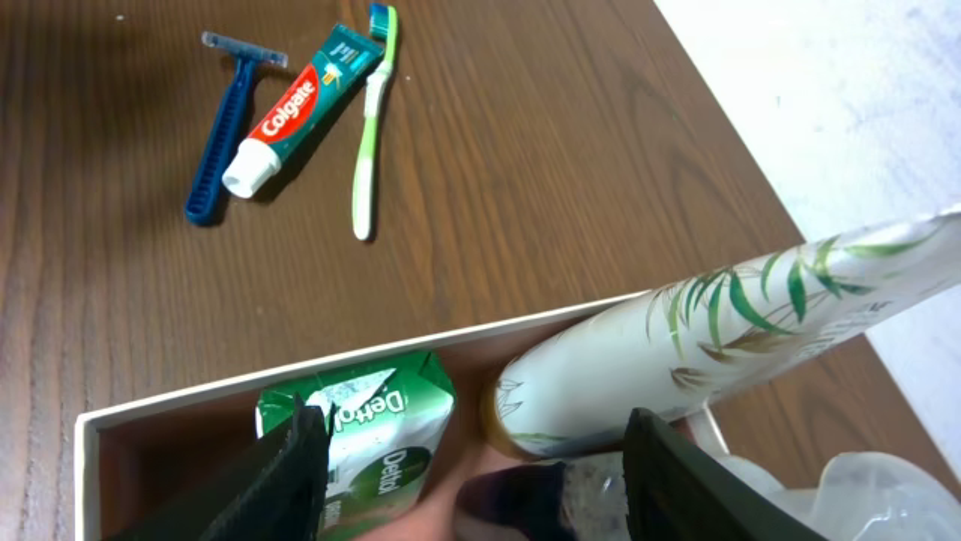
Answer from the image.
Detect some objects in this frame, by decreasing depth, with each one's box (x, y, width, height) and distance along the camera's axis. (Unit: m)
- green toothbrush: [351, 3, 48, 237]; 0.301 m
- toothpaste tube: [222, 24, 161, 174]; 0.297 m
- blue razor: [185, 32, 103, 193]; 0.227 m
- white storage box: [75, 293, 562, 248]; 0.170 m
- green soap box: [255, 352, 200, 187]; 0.141 m
- white cylindrical bottle: [482, 209, 479, 248]; 0.115 m

